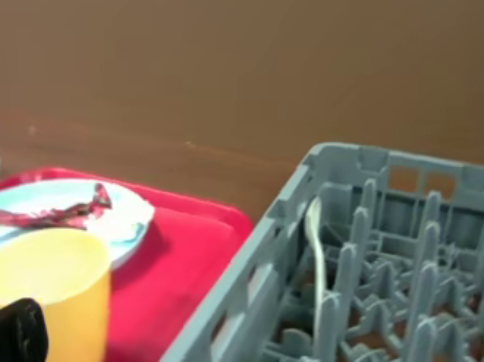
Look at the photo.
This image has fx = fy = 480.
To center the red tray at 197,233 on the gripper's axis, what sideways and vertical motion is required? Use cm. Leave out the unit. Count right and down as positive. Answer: -8, 20
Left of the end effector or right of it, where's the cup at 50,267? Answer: left
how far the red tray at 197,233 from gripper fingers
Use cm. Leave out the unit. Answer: 39
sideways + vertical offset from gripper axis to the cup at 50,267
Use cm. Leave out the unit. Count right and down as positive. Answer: -15, 13
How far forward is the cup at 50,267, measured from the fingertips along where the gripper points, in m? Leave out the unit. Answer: 0.18
